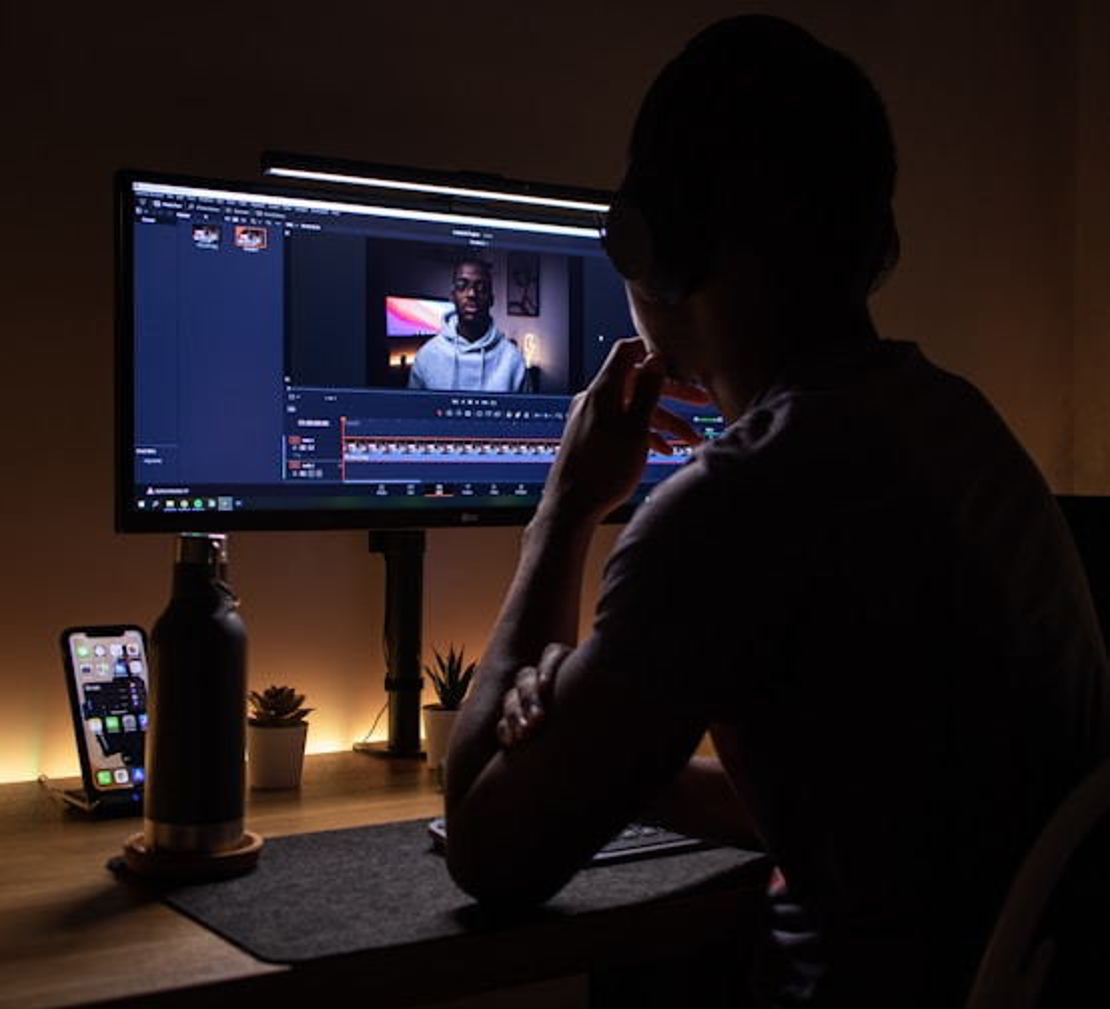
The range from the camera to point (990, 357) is 273cm.
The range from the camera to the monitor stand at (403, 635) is 220cm.
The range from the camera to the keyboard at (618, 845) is 177cm.
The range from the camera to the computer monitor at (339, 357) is 209cm.
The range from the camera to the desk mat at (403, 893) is 167cm.
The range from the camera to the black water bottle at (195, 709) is 170cm.
